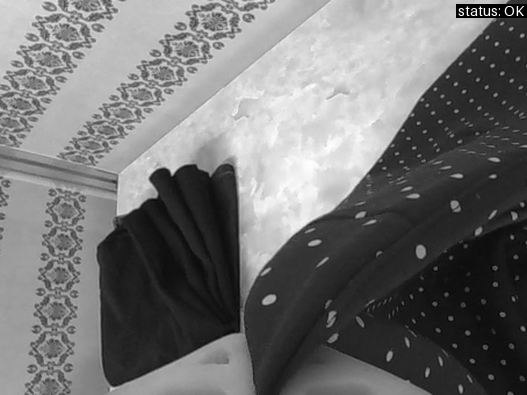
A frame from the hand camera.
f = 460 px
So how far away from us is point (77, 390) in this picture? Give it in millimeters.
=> 736 mm from the camera.
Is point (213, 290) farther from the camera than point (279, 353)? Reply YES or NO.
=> YES
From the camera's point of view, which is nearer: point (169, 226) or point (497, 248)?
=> Point (497, 248) is closest.
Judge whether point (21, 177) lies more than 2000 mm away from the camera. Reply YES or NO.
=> NO
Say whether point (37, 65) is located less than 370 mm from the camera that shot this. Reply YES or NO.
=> NO
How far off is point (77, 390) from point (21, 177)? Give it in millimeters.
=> It comes to 370 mm.
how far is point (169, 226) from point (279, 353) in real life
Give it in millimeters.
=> ~481 mm
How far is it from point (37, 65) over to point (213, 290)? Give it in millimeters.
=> Around 371 mm.
